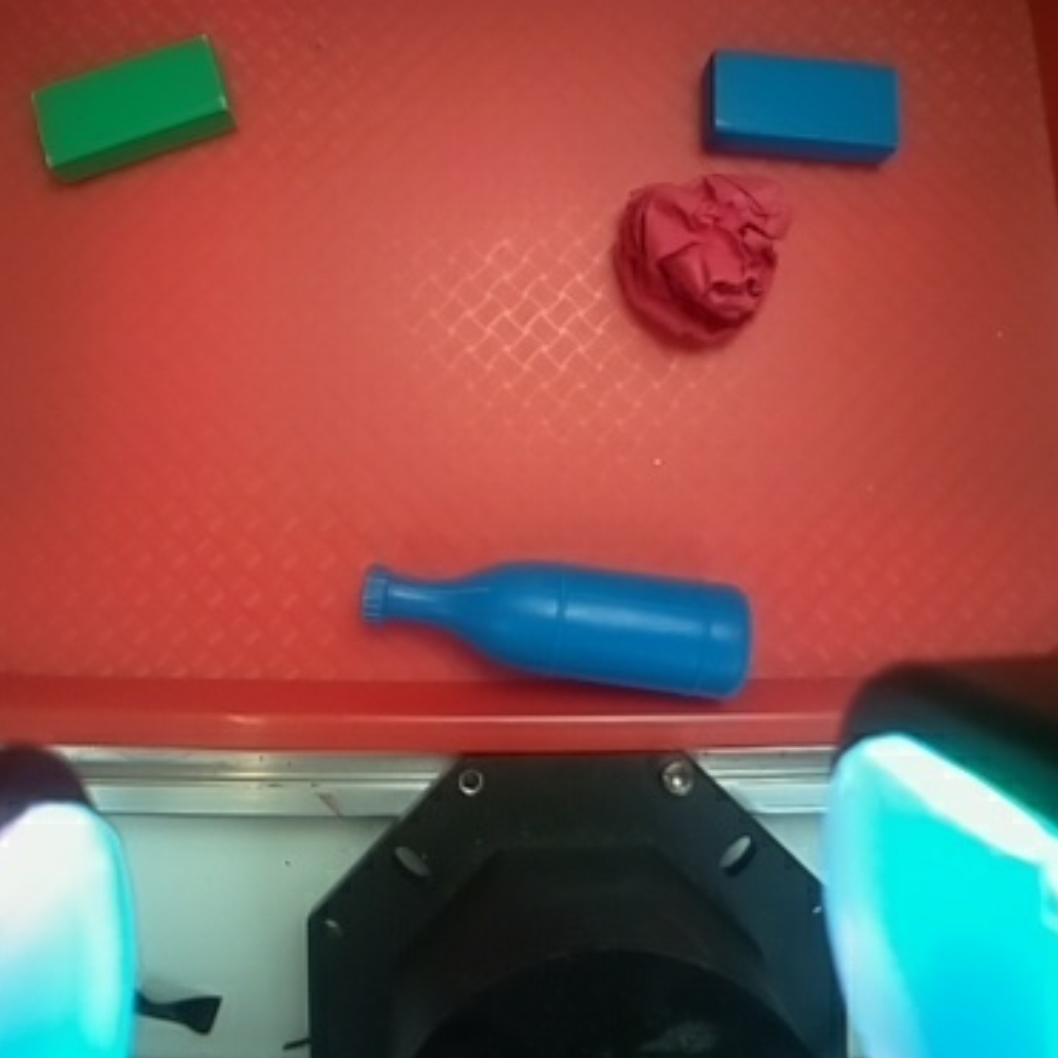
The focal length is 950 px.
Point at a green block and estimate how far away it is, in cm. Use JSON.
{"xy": [155, 101], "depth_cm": 29.8}
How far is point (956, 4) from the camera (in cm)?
30.3
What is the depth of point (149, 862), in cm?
27.8
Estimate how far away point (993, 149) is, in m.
0.30
